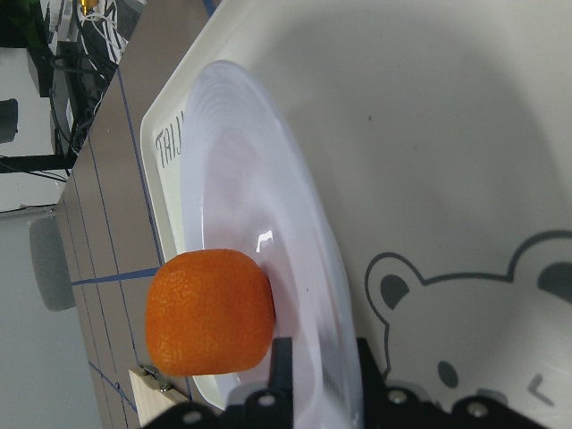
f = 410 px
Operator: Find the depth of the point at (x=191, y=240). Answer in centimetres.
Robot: 28.1
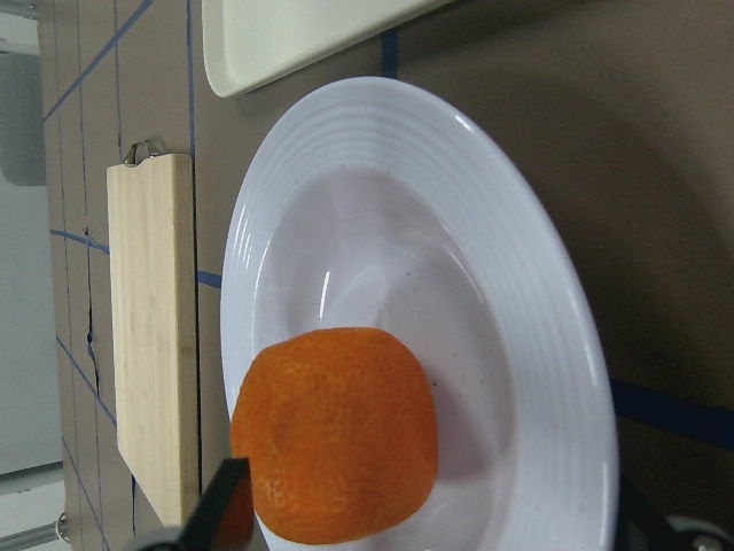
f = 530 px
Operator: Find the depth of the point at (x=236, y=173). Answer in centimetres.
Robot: 34.1
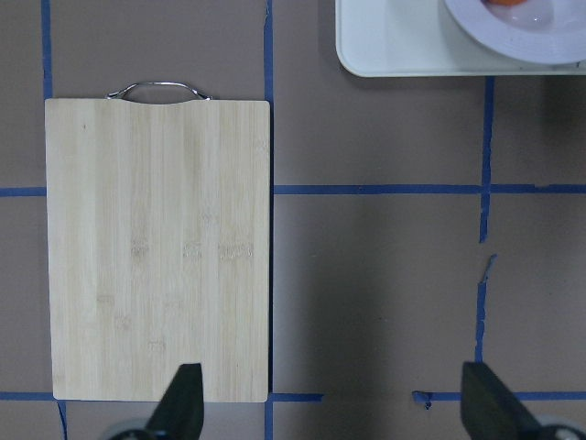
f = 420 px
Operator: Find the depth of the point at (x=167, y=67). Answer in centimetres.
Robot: 45.3
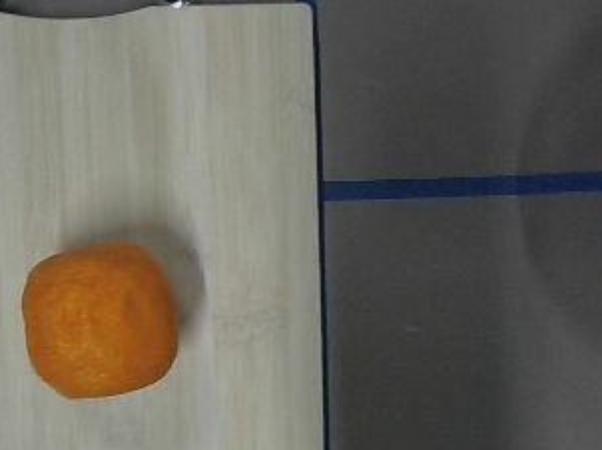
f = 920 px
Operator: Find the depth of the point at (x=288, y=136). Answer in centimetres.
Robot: 39.1
